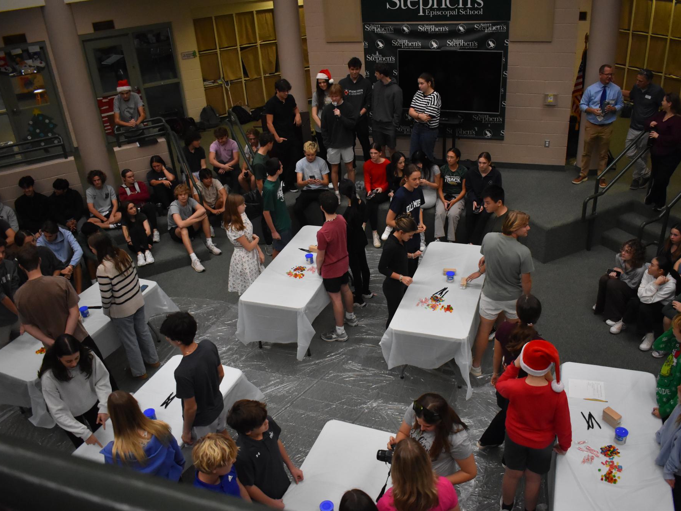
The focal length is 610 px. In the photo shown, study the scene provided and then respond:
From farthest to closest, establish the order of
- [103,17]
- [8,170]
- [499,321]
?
1. [103,17]
2. [8,170]
3. [499,321]

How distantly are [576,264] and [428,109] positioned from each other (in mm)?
2723

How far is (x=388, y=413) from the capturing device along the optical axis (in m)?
5.13

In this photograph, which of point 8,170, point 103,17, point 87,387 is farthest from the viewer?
point 103,17

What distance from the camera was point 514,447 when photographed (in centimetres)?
370

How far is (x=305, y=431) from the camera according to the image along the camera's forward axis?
5043 mm

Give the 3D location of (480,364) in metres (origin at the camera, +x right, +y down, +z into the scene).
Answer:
(1.27, 0.99, 5.49)

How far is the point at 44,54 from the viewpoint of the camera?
11.2m

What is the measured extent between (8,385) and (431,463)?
3.75m

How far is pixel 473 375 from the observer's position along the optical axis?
539 cm

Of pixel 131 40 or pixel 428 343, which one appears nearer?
pixel 428 343

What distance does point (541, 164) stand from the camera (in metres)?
8.95

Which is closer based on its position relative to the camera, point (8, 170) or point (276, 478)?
point (276, 478)

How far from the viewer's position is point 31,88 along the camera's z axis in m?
11.3

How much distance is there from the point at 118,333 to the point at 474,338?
3209 millimetres

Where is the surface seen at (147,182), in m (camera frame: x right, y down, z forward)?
(-2.70, -1.02, 8.56)

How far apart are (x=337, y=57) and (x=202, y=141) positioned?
3.78 m

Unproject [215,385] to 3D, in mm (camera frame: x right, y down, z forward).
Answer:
(-841, 877, 4129)

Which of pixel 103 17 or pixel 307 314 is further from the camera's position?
pixel 103 17

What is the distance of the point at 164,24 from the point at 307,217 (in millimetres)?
6551

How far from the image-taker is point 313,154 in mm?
7364

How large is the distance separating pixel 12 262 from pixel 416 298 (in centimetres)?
391

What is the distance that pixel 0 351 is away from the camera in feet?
17.7
